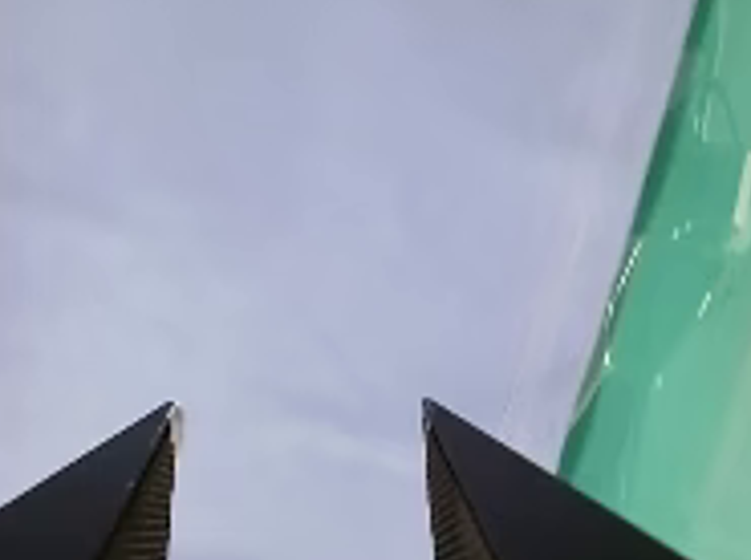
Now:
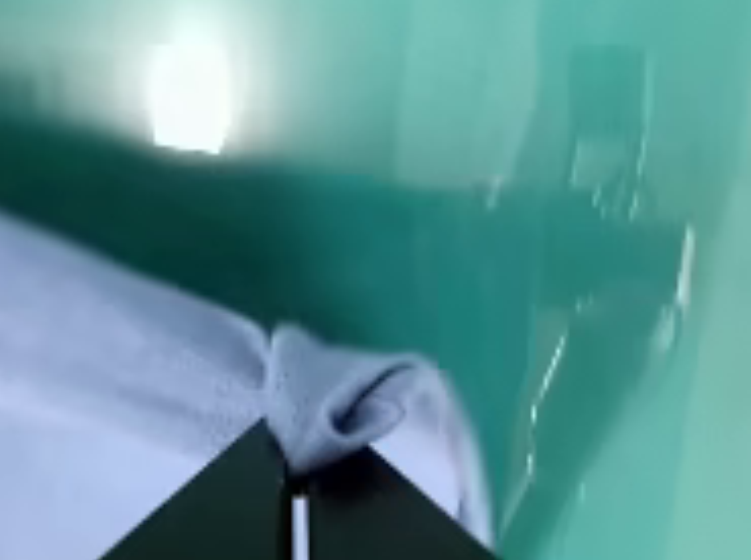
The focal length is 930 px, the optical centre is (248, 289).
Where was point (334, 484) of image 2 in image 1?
on the gripper
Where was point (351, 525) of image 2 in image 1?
on the gripper
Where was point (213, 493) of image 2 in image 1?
on the gripper
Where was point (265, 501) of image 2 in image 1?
on the gripper
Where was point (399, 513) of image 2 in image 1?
on the gripper
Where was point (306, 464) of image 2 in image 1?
on the gripper
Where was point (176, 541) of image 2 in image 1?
on the gripper
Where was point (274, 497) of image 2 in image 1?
on the gripper
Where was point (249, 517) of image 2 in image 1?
on the gripper
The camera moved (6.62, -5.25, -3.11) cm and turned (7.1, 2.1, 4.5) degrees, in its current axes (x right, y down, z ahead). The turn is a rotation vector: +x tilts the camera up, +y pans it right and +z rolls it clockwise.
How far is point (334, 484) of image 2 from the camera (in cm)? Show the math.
In image 1: it moves with the camera, so can't triangulate
Depth by eye ~ 13.1 cm
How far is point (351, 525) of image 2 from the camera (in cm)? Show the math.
In image 1: it moves with the camera, so can't triangulate
Depth by eye ~ 11.8 cm
